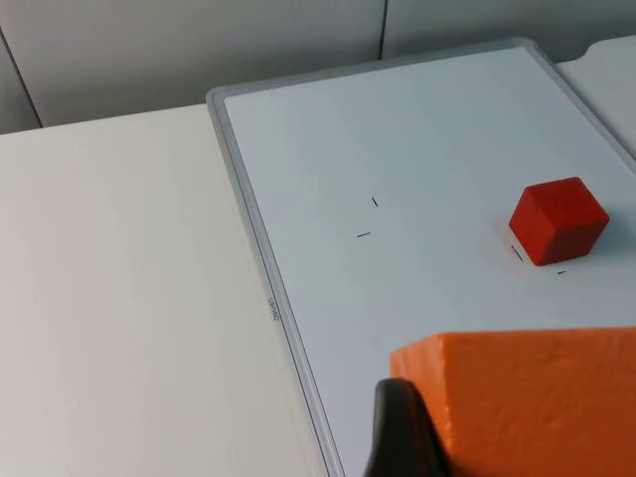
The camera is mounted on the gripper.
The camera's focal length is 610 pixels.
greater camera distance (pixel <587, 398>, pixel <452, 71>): Pixel <452, 71>.
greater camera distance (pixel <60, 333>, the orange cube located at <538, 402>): Pixel <60, 333>.
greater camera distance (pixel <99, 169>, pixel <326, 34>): Pixel <326, 34>.
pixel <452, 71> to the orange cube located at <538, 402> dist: 25.4 inches.
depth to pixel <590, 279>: 20.3 inches.
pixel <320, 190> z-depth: 22.6 inches.
